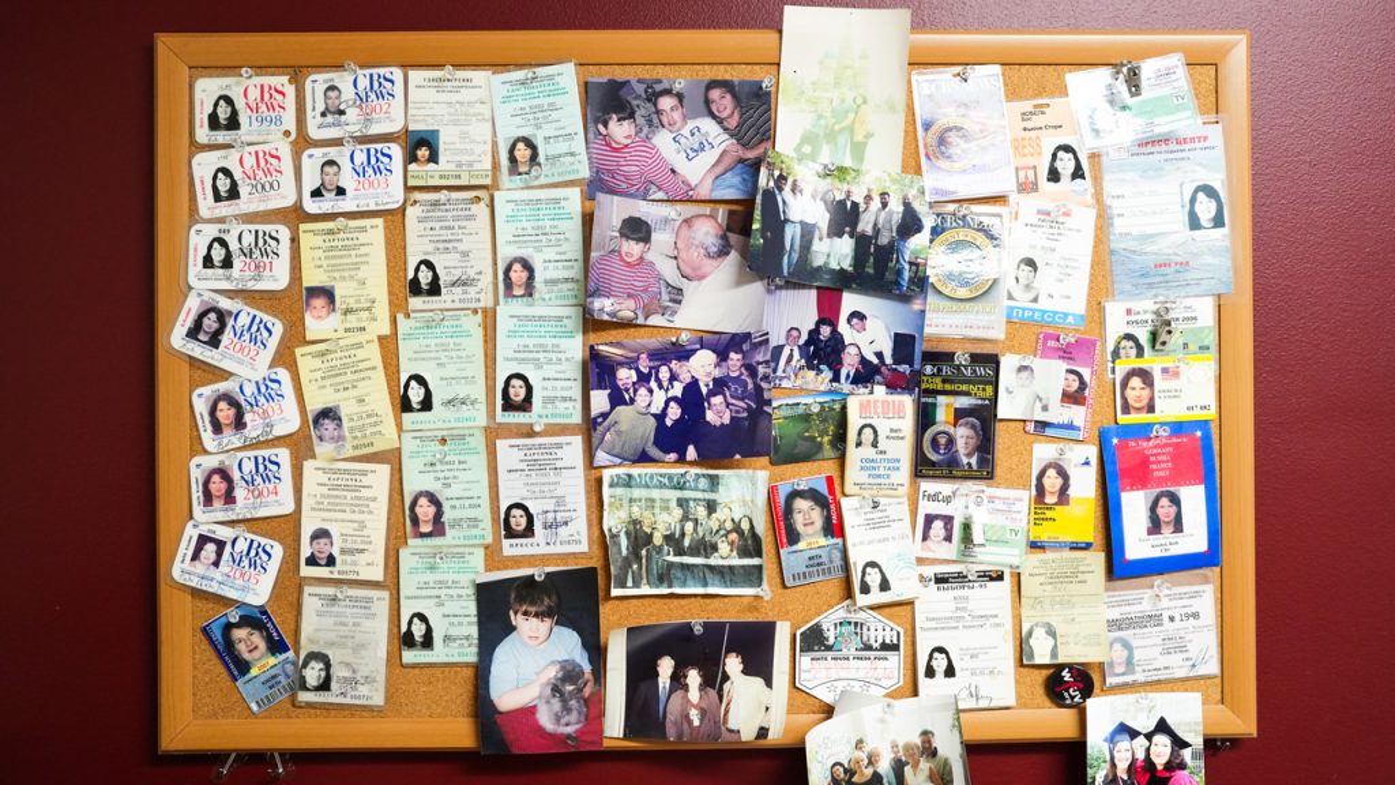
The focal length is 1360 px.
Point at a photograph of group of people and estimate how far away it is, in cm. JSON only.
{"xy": [677, 136], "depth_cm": 112.2}
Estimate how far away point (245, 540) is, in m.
1.140
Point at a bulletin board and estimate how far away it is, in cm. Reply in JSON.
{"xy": [647, 56], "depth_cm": 112.5}
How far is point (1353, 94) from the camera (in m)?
1.169
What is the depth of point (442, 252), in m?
1.131
